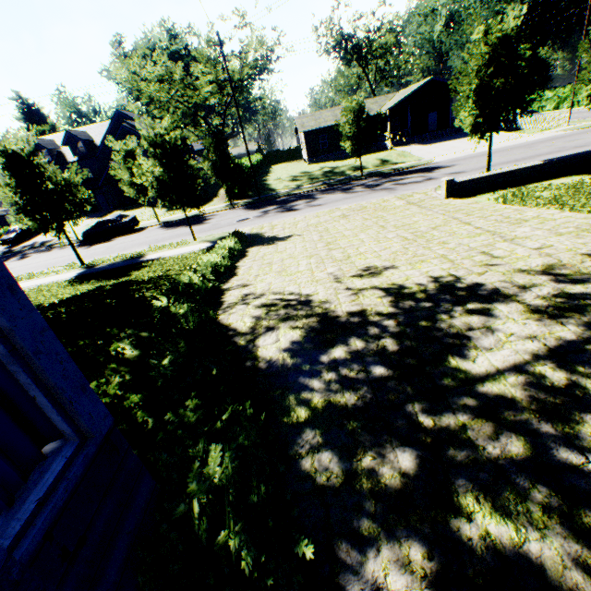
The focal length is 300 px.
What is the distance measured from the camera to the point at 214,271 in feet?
30.4

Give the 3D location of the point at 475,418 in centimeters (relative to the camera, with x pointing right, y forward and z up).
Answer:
(190, 312, -130)

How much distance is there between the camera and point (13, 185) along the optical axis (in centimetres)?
1479

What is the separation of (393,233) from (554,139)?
23.4m

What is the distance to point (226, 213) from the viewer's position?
24.5 metres

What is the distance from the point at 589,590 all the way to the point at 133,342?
634cm

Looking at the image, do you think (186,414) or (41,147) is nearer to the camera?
(186,414)

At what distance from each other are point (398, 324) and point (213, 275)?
18.8ft

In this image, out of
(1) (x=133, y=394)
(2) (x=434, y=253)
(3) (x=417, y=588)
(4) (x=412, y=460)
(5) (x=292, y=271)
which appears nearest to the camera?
(3) (x=417, y=588)

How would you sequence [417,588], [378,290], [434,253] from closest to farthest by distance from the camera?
[417,588]
[378,290]
[434,253]

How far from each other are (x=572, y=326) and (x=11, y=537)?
18.9 feet

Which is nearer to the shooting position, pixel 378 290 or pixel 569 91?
pixel 378 290

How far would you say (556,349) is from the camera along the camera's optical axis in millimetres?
3713

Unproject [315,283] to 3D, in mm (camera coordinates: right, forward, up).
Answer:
(480, 7148, 302)

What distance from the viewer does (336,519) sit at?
257 centimetres

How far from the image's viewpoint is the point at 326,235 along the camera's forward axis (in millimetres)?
12164

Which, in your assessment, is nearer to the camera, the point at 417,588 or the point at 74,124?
the point at 417,588

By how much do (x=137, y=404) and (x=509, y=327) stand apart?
5314mm

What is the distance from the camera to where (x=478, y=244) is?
7258 mm

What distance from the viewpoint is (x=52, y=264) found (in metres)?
20.7

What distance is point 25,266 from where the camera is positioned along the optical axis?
72.9ft

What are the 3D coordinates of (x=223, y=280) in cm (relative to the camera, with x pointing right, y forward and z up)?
(-221, 912, 47)

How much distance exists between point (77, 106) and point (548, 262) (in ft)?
349
